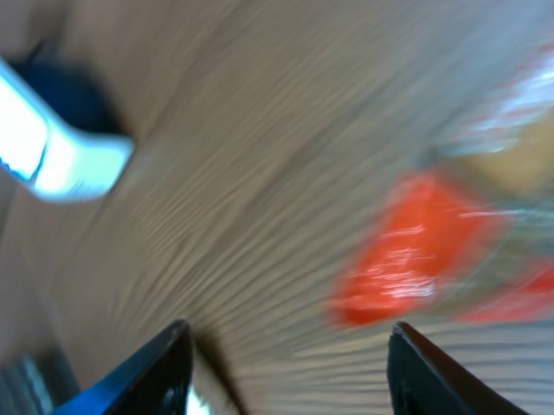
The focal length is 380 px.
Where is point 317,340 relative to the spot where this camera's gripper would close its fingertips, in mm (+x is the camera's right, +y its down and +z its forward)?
(24, 55, 155)

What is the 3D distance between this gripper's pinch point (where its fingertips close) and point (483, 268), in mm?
117

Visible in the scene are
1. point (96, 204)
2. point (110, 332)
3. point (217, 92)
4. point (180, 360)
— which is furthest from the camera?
point (110, 332)

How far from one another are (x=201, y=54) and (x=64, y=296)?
1.635 ft

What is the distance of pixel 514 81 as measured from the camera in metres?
0.143

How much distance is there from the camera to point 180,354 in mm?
87

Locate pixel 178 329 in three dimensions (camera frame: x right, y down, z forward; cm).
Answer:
(-2.3, 2.8, 8.7)

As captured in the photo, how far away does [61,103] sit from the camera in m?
0.330

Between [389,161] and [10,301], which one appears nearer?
[389,161]

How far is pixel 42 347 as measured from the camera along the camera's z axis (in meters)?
0.768

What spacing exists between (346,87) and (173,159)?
0.552 ft

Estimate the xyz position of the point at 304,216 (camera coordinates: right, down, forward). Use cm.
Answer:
(1.7, 0.5, 23.1)

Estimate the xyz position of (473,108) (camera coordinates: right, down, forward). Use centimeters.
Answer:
(8.3, -4.2, 15.4)

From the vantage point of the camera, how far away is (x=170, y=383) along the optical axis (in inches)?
3.16

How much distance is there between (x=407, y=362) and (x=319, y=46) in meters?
0.166

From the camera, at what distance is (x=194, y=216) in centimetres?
30.8

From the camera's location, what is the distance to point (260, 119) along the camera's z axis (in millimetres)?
235

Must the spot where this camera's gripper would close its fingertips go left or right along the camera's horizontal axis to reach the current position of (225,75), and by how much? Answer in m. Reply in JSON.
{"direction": "left", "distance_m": 0.037}

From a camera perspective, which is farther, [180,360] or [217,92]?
[217,92]

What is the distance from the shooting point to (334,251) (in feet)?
0.731

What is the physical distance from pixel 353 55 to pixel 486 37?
2.37 inches

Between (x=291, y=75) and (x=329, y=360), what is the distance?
18.2cm

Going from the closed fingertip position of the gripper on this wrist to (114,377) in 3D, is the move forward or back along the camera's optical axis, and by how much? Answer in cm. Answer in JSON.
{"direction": "back", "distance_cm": 2.8}

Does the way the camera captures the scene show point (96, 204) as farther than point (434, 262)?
Yes

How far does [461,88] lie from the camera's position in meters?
0.156

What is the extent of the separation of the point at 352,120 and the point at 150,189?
0.709ft

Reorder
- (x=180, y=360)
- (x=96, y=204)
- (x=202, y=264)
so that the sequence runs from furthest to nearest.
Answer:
1. (x=96, y=204)
2. (x=202, y=264)
3. (x=180, y=360)
